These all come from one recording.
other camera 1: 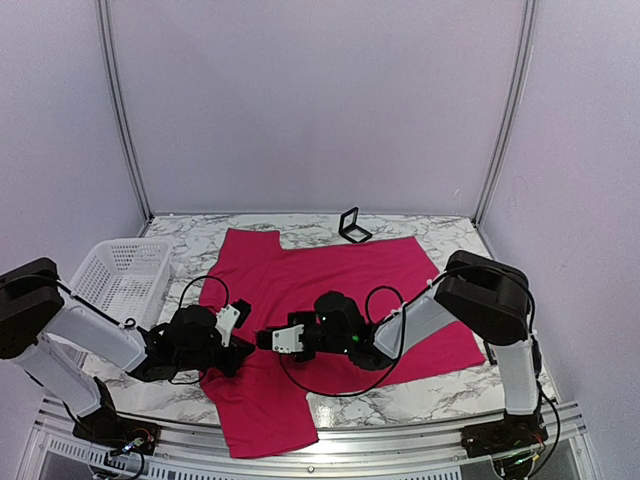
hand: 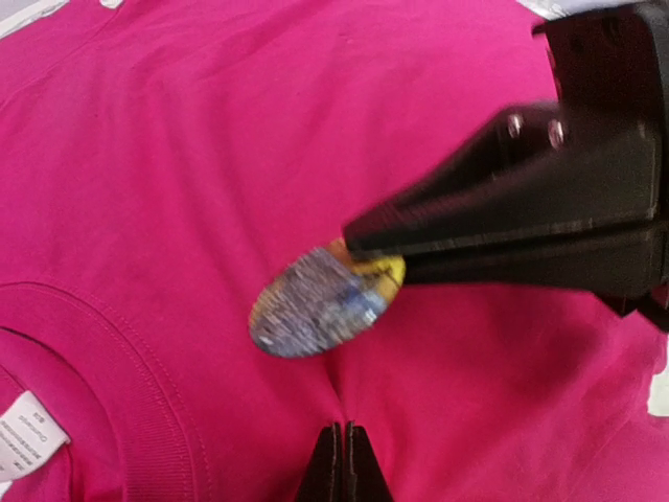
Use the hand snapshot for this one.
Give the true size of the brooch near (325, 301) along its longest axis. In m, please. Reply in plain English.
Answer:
The object referred to as the brooch near (325, 301) is roughly 0.040 meters long.
